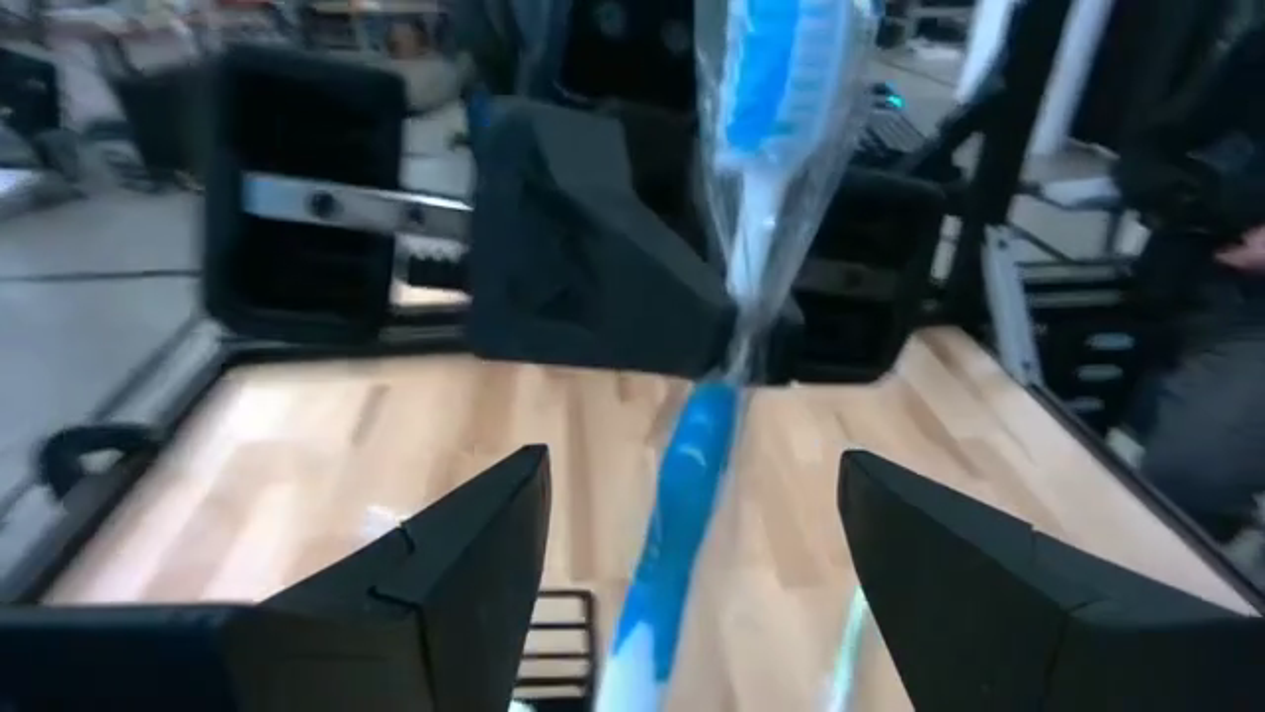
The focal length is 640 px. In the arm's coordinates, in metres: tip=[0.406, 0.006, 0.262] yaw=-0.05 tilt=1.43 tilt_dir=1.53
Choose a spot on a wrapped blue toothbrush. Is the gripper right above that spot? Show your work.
Wrapped blue toothbrush: pixel (680, 455)
Spot straight below the gripper: (697, 473)
Error right in the image: about -0.003 m
Error up in the image: about -0.005 m, after correcting for the viewing angle (in raw pixels, the point is above the landing spot)
Image right, in the arm's axes = (cos(yaw), sin(yaw)) = (cos(-0.05), sin(-0.05)) = (0.999, -0.050)
Image up, in the arm's axes = (-sin(yaw), cos(yaw)) = (0.050, 0.999)
Move = error right * image right + error up * image up = -0.003 * (0.999, -0.050) + (-0.005) * (0.050, 0.999) = (-0.003, -0.005) m
Target = tip + move = (0.406, 0.006) + (-0.003, -0.005) = (0.403, 0.001) m
Distance to move = sqrt((-0.003)^2 + (-0.005)^2) = 0.006 m
Lined up (within 0.02 m)? 0.006 < 0.02, so yes
